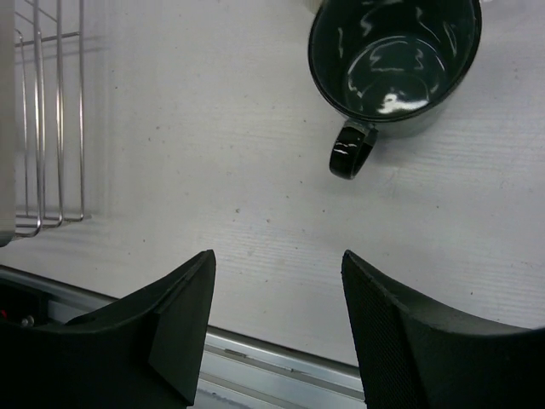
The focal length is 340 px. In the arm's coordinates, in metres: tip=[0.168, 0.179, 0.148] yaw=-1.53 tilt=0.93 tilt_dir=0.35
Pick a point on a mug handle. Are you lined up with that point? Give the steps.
Mug handle: at (354, 142)
Spot straight below the gripper: (339, 230)
Offset right in the image ≈ 0.024 m
Offset up in the image ≈ 0.057 m
Image right, in the arm's axes = (cos(yaw), sin(yaw)) = (cos(-1.53), sin(-1.53)) = (0.041, -0.999)
Image up, in the arm's axes = (-sin(yaw), cos(yaw)) = (0.999, 0.041)
Move = offset right × image right + offset up × image up = 0.024 × (0.041, -0.999) + 0.057 × (0.999, 0.041) = (0.058, -0.022) m
New position = tip + move = (0.168, 0.179) + (0.058, -0.022) = (0.226, 0.157) m
Length of the move = √(0.058² + (-0.022)²) = 0.062 m
Lined up (within 0.02 m)? 0.062 ≥ 0.02, so no
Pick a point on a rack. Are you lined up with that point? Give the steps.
Rack: at (46, 132)
Spot straight below the gripper: (339, 230)
Offset right in the image ≈ -0.351 m
Offset up in the image ≈ 0.107 m
Image right, in the arm's axes = (cos(yaw), sin(yaw)) = (cos(-1.53), sin(-1.53)) = (0.041, -0.999)
Image up, in the arm's axes = (-sin(yaw), cos(yaw)) = (0.999, 0.041)
Move = offset right × image right + offset up × image up = -0.351 × (0.041, -0.999) + 0.107 × (0.999, 0.041) = (0.093, 0.355) m
New position = tip + move = (0.168, 0.179) + (0.093, 0.355) = (0.261, 0.534) m
Length of the move = √(0.093² + 0.355²) = 0.367 m
Lined up (within 0.02 m)? 0.367 ≥ 0.02, so no
